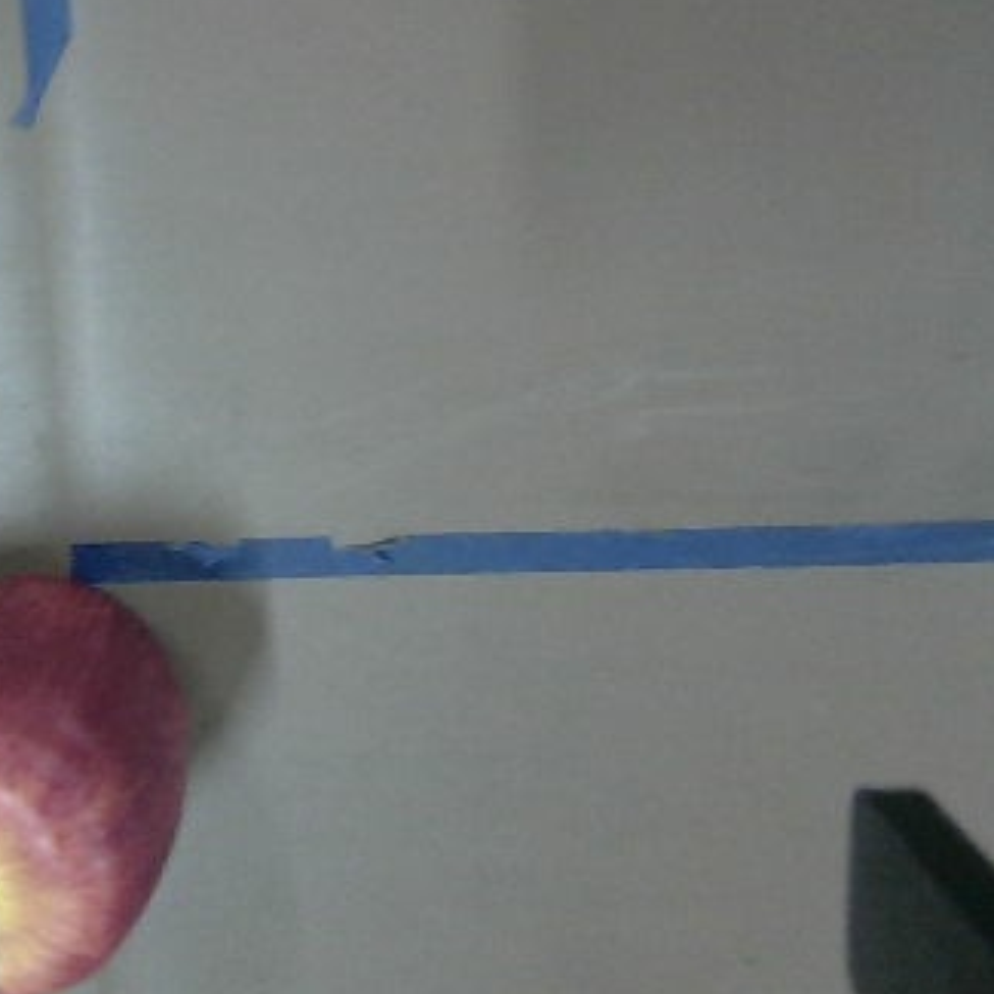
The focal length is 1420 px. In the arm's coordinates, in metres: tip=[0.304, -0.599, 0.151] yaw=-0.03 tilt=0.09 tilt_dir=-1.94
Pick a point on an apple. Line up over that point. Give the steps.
Apple: at (29, 701)
Spot straight below the gripper: (378, 446)
Error right in the picture ≈ -0.067 m
Error up in the picture ≈ -0.034 m
Picture right, in the arm's axes = (cos(yaw), sin(yaw)) = (cos(-0.03), sin(-0.03)) = (1.000, -0.030)
Picture up, in the arm's axes = (-sin(yaw), cos(yaw)) = (0.030, 1.000)
Move = error right * picture right + error up * picture up = -0.067 * (1.000, -0.030) + (-0.034) * (0.030, 1.000) = (-0.068, -0.032) m
Target = tip + move = (0.304, -0.599) + (-0.068, -0.032) = (0.236, -0.631) m
Length of the move = sqrt((-0.068)^2 + (-0.032)^2) = 0.075 m
Lined up already (within 0.02 m)? 0.075 >= 0.02, so no
